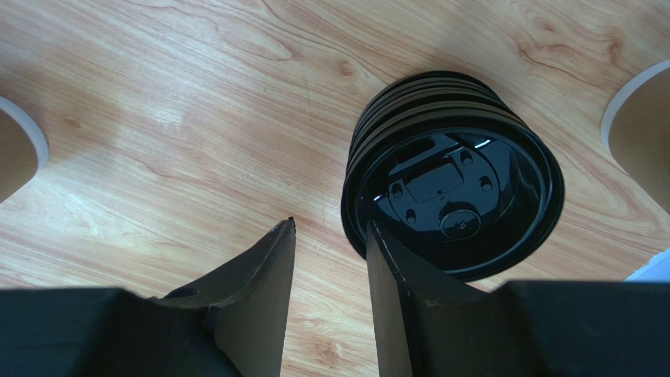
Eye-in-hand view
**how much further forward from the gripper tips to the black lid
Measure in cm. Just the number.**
1.6

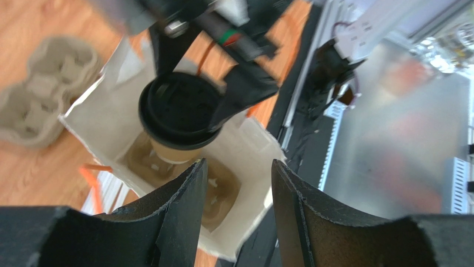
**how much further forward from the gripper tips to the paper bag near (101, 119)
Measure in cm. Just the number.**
13.6

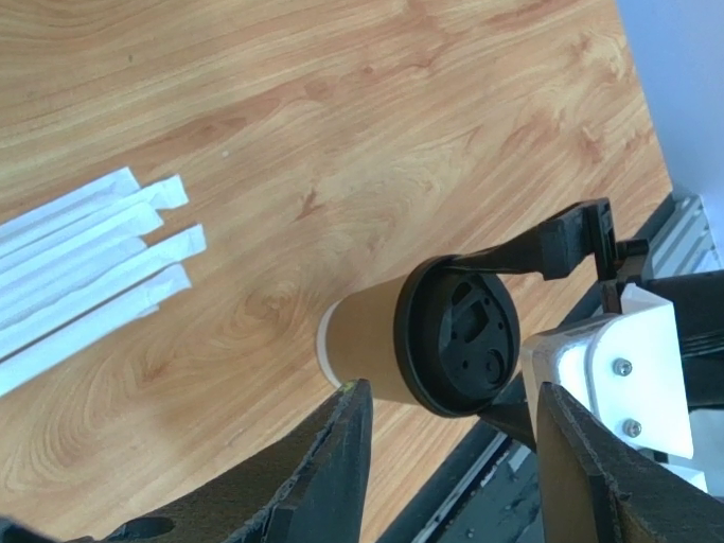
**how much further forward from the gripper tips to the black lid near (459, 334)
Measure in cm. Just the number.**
13.9

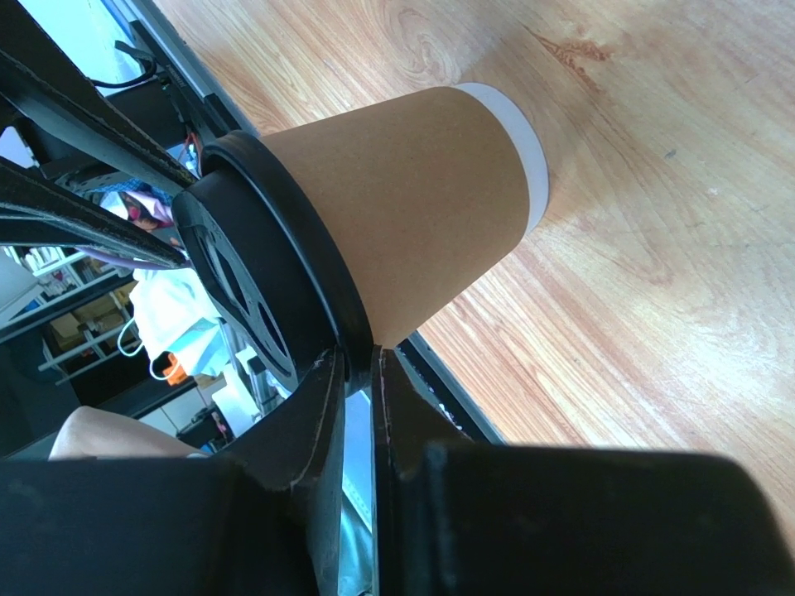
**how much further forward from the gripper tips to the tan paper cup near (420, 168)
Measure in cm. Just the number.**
4.1

